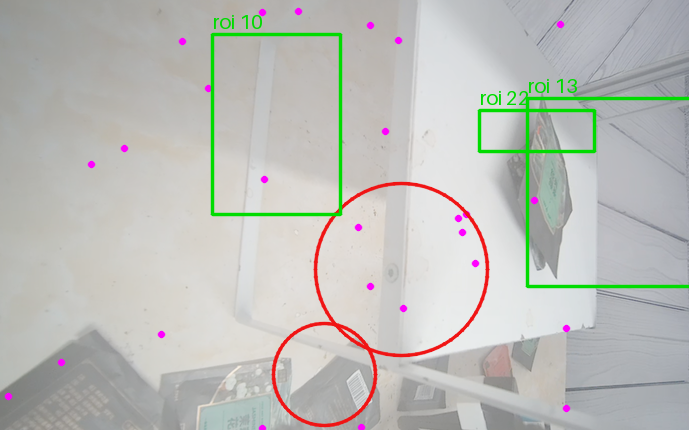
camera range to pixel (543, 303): 222 mm
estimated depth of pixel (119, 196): 226 mm
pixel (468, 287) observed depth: 165 mm
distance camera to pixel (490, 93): 187 mm
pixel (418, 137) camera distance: 148 mm
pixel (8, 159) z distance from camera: 201 mm
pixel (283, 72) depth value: 298 mm
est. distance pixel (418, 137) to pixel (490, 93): 71 mm
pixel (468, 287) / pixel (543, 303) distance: 100 mm
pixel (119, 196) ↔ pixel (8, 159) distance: 45 mm
